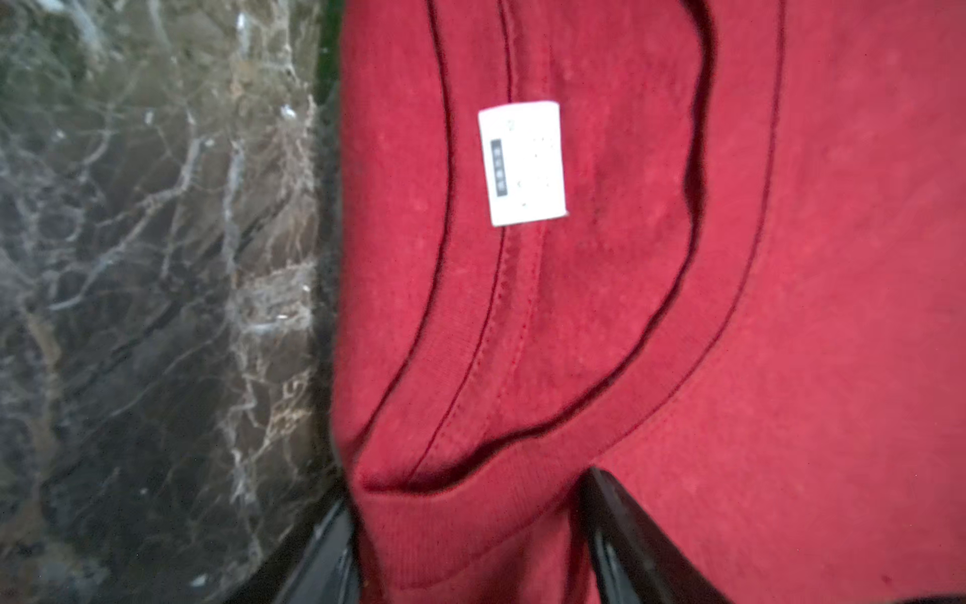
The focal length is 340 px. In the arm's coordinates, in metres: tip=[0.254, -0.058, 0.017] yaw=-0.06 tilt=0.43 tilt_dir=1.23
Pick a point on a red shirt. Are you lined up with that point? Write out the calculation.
Red shirt: at (712, 336)
Going straight down, the gripper lands at: (477, 486)
Offset right in the picture ≈ 0.065 m
Offset up in the picture ≈ 0.040 m
Picture right, in the arm's axes = (cos(yaw), sin(yaw)) = (cos(-0.06), sin(-0.06)) = (0.998, -0.060)
Picture up, in the arm's axes = (-sin(yaw), cos(yaw)) = (0.060, 0.998)
Move = offset right × picture right + offset up × picture up = 0.065 × (0.998, -0.060) + 0.040 × (0.060, 0.998) = (0.067, 0.036) m
New position = tip + move = (0.254, -0.058) + (0.067, 0.036) = (0.321, -0.022) m
Length of the move = √(0.067² + 0.036²) = 0.076 m
Lined up (within 0.02 m)? 0.076 ≥ 0.02, so no
